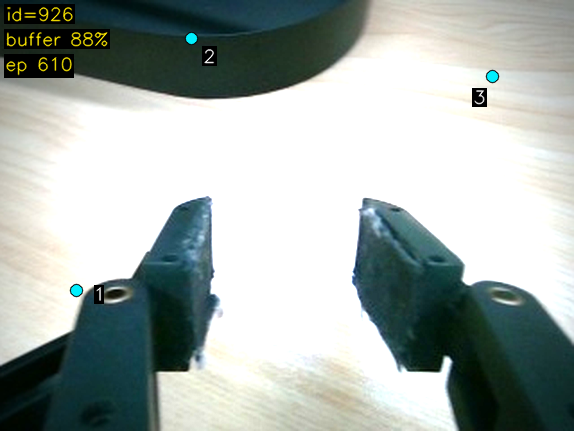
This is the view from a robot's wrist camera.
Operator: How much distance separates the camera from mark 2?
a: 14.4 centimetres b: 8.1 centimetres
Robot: a: 14.4 centimetres
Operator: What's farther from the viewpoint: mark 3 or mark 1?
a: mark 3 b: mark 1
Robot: a: mark 3
